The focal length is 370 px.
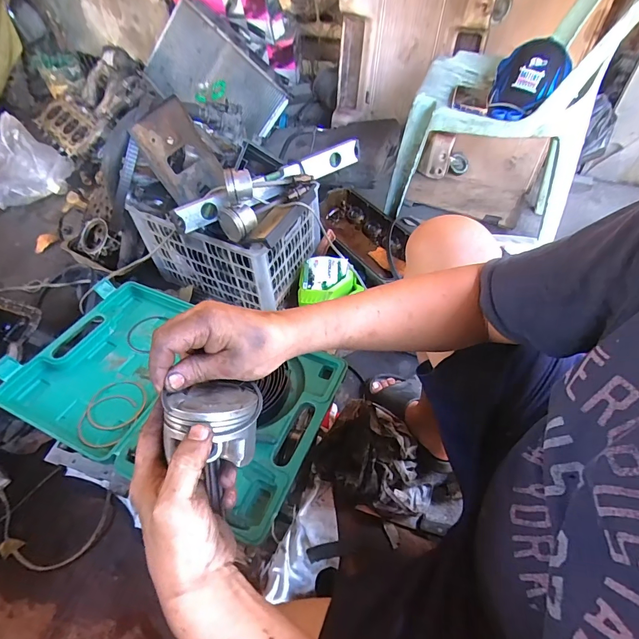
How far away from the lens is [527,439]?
14.75 inches

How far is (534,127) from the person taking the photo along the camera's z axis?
2.584 ft

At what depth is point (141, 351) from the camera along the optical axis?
1.951 ft

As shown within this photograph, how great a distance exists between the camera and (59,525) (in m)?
0.732

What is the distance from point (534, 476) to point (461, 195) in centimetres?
116.7

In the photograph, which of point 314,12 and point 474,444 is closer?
point 474,444

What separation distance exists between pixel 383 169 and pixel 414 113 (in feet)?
1.102

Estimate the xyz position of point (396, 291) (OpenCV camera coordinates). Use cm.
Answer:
(7.8, -2.8, 37.2)

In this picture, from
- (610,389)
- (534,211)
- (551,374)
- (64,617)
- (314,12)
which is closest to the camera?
(610,389)

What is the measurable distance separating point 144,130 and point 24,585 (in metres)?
0.931

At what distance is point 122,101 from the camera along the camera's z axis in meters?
1.333

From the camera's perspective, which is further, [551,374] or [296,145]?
[296,145]

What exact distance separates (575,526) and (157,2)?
218.5 centimetres

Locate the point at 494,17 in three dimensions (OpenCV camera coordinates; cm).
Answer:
(49.9, -85.9, 104.9)

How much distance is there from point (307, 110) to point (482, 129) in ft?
3.434

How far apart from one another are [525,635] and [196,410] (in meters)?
0.308

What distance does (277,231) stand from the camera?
0.848 meters

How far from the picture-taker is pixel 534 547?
303mm

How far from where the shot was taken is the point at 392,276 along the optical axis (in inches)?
39.80

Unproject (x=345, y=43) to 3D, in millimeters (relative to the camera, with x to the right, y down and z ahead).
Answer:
(89, -969, 1292)

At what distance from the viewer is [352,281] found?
1.038 m

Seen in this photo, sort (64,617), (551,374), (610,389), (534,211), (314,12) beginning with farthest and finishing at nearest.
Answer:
(314,12)
(534,211)
(64,617)
(551,374)
(610,389)

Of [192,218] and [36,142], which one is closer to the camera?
[192,218]
